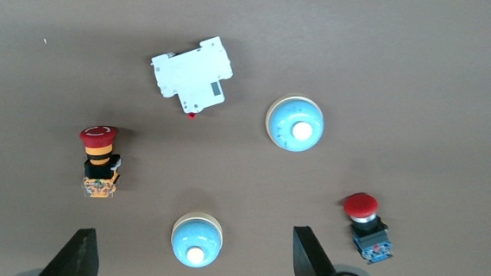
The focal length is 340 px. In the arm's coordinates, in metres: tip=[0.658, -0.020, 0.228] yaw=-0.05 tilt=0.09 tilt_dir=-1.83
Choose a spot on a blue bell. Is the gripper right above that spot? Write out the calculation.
Blue bell: pixel (196, 239)
Going straight down, the gripper lands at: (209, 123)
Gap right in the image ≈ -0.016 m
Gap up in the image ≈ -0.129 m
Image right, in the arm's axes = (cos(yaw), sin(yaw)) = (cos(-0.05), sin(-0.05)) = (0.999, -0.050)
Image up, in the arm's axes = (-sin(yaw), cos(yaw)) = (0.050, 0.999)
Move = gap right * image right + gap up * image up = -0.016 * (0.999, -0.050) + (-0.129) * (0.050, 0.999) = (-0.022, -0.128) m
Goal = tip + move = (0.658, -0.020) + (-0.022, -0.128) = (0.636, -0.148) m
Length of the move = sqrt((-0.022)^2 + (-0.128)^2) = 0.130 m
Lined up (within 0.02 m)? 0.130 >= 0.02, so no
